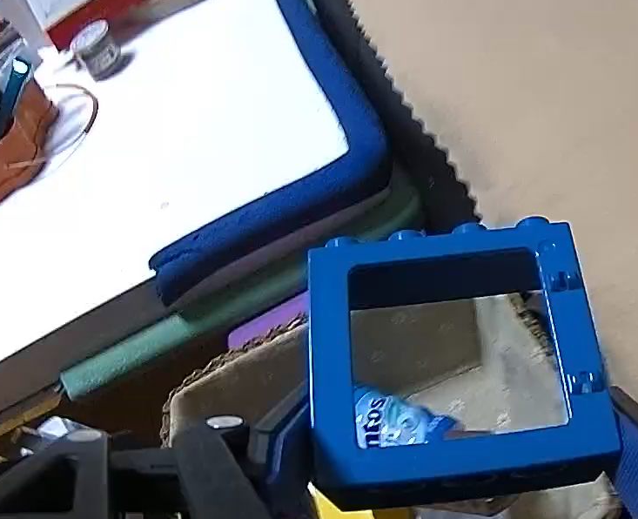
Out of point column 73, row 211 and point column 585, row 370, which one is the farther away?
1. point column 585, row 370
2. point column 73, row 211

2. point column 73, row 211

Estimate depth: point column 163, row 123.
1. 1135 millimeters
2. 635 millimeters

2. 635 millimeters

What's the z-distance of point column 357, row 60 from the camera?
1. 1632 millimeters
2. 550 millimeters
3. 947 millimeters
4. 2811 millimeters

2. 550 millimeters

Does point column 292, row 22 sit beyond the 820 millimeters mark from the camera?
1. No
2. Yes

1. No

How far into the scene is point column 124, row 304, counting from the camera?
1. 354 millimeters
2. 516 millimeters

2. 516 millimeters

